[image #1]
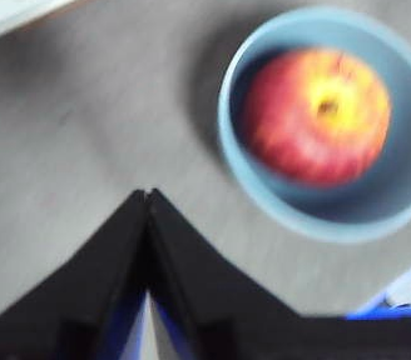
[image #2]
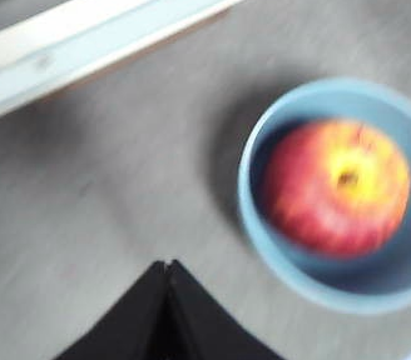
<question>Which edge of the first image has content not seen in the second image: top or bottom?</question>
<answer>Bottom</answer>
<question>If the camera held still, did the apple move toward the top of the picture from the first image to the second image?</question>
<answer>No</answer>
